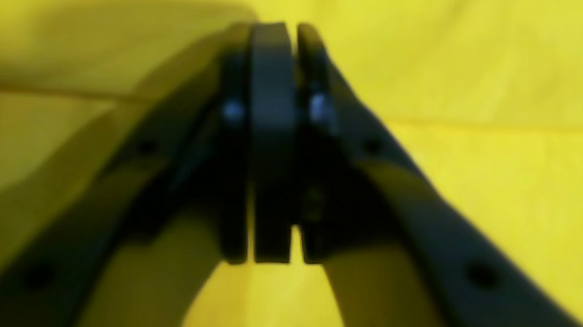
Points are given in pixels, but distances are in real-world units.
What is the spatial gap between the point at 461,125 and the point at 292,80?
7.0 centimetres

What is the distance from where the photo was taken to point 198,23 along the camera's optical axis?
0.12m

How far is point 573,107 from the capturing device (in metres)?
0.15

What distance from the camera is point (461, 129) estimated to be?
5.93 inches

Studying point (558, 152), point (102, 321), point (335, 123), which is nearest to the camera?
point (102, 321)

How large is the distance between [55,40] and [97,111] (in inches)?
0.67

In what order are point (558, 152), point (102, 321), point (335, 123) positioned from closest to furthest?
point (102, 321), point (335, 123), point (558, 152)

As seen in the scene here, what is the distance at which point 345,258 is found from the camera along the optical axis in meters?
0.10

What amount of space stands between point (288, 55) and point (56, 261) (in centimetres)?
5.4

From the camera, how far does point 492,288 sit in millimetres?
66

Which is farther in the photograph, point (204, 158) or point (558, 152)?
point (558, 152)

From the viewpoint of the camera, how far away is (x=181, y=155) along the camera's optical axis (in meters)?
0.09

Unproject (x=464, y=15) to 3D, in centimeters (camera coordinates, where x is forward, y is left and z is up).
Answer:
(14.0, -4.3, 3.8)

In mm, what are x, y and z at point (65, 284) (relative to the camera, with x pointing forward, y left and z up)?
(63, 25, -13)

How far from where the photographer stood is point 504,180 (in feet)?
0.52

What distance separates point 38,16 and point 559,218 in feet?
0.48

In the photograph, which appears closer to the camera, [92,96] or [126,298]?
[126,298]

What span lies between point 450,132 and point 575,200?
4.4 cm

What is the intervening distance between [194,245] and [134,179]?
21mm

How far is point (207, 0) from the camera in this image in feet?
0.40

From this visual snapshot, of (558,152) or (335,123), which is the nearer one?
(335,123)

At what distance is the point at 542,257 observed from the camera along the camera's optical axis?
0.17m

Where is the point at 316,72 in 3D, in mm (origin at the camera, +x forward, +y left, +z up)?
(100, -4, 17)
